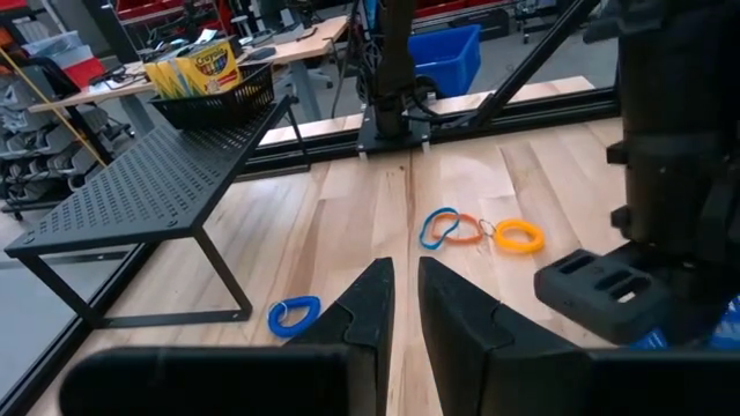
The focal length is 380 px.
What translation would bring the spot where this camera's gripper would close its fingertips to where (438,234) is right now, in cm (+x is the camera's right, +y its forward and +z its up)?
(6.9, 34.3, -0.8)

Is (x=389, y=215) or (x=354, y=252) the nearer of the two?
(x=354, y=252)

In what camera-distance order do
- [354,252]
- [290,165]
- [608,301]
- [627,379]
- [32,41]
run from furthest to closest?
[32,41] → [290,165] → [354,252] → [608,301] → [627,379]

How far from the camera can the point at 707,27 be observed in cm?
15.7

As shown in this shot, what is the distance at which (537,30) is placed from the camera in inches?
134.43

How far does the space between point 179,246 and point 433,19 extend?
3997 mm

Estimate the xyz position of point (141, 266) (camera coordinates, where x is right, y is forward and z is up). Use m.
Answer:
(-0.335, 0.537, -0.079)

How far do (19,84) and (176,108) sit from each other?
2.33 metres

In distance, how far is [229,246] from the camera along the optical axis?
53.0cm

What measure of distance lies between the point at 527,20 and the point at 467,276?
153.66 inches

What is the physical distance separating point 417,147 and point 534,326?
1.913 feet

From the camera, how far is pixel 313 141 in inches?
27.57

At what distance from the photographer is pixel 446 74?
166.8cm

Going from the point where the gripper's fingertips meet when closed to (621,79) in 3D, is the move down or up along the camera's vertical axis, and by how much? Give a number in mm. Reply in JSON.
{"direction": "up", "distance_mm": 88}

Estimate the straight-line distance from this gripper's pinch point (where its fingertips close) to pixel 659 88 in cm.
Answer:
16.1

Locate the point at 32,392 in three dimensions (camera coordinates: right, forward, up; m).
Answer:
(-0.354, 0.387, -0.188)

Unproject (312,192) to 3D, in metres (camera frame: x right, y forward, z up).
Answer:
(-0.096, 0.596, 0.031)

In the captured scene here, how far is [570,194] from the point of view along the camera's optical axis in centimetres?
45.7

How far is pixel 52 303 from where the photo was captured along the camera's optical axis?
6.082 ft

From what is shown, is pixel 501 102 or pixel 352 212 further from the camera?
pixel 501 102

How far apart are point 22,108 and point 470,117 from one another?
104.49 inches

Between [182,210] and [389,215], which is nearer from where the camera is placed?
[182,210]

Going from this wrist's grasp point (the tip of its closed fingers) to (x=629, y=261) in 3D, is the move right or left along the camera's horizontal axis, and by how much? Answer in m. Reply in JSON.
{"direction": "right", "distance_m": 0.124}

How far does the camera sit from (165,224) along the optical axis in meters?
0.34

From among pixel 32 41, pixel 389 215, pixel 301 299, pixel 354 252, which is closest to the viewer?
pixel 301 299

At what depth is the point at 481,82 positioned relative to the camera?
279.9cm

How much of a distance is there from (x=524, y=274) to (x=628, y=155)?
0.20 meters
